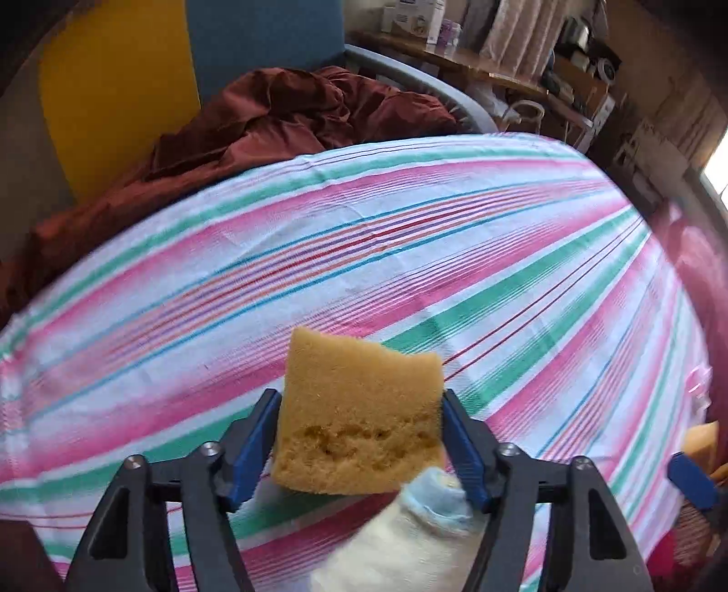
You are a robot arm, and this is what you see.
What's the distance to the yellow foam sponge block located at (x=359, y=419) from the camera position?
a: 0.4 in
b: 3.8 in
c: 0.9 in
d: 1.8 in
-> b
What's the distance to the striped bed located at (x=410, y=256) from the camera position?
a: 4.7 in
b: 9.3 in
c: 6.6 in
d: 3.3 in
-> c
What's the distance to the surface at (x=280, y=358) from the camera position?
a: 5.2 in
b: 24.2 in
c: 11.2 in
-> a
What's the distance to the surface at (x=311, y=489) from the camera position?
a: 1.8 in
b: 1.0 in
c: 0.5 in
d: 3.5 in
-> d
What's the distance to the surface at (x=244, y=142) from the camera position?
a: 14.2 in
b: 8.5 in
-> b
